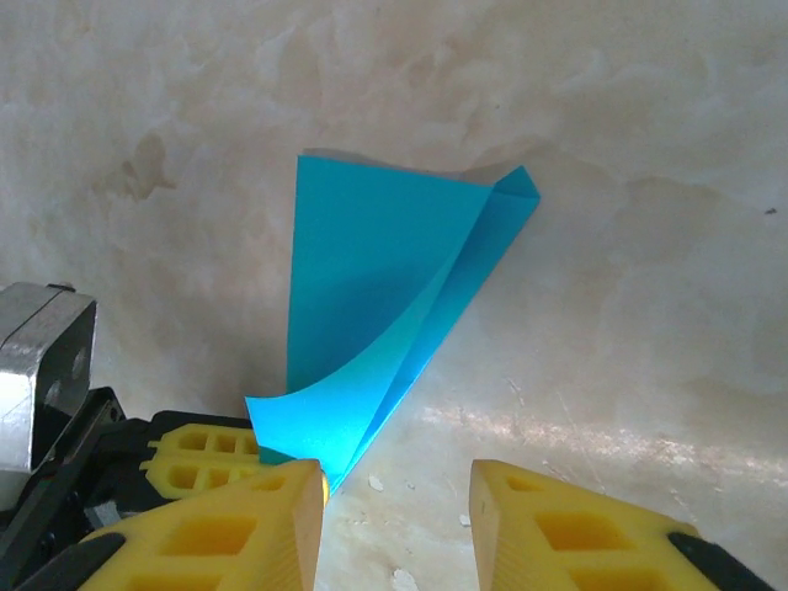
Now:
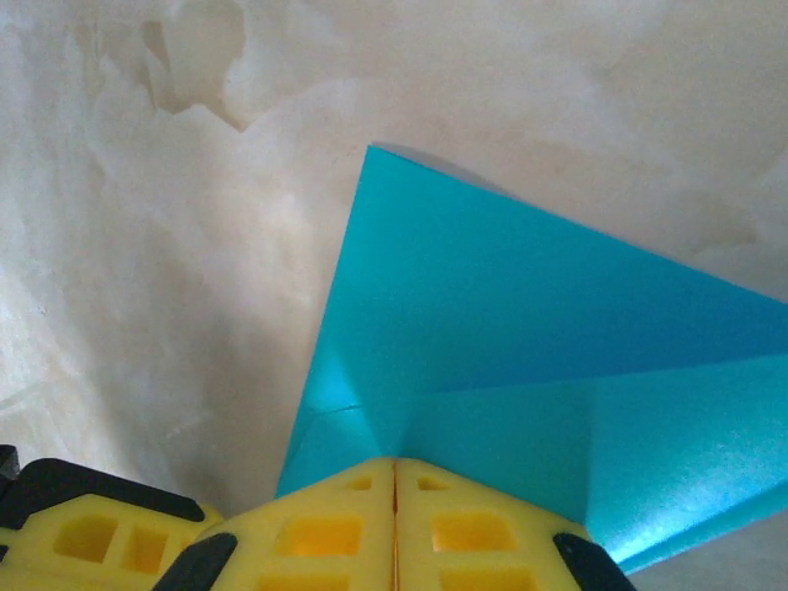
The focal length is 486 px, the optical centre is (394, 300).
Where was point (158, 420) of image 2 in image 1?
[186, 374]
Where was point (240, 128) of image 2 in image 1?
[175, 187]
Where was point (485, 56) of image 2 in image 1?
[242, 109]
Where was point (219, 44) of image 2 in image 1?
[155, 156]
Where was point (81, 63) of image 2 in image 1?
[97, 201]
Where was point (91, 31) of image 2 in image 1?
[99, 182]
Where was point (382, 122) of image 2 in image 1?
[222, 152]
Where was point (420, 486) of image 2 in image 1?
on the gripper
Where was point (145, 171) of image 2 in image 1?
[141, 235]
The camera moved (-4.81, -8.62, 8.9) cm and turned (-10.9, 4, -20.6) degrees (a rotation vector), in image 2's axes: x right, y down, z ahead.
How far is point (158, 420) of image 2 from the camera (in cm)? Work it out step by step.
In image 1: (186, 374)
Lens distortion: small
With the camera's turn undone = (186, 374) rotated by (10.9, -4, 20.6) degrees = (148, 197)
Parallax in y = 197 - 420 = -223 px
Pixels from centre = 197 - 300 = -103 px
Depth = (focal length × move down - pixels from centre × move ahead) / parallax = (486 × (-8.62) - (-103) × 8.9) / (-223) = (-4189.32 - (-916.7)) / (-223) = -3272.62 / (-223) = 14.7 cm
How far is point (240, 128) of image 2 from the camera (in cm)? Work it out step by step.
In image 1: (175, 187)
Lens distortion: small
With the camera's turn undone = (175, 187) rotated by (10.9, -4, 20.6) degrees = (192, -7)
Parallax in y = -7 - 128 = -135 px
Pixels from centre = -7 - 300 = -307 px
Depth = (focal length × move down - pixels from centre × move ahead) / parallax = (486 × (-8.62) - (-307) × 8.9) / (-135) = (-4189.32 - (-2732.3)) / (-135) = -1457.02 / (-135) = 10.8 cm
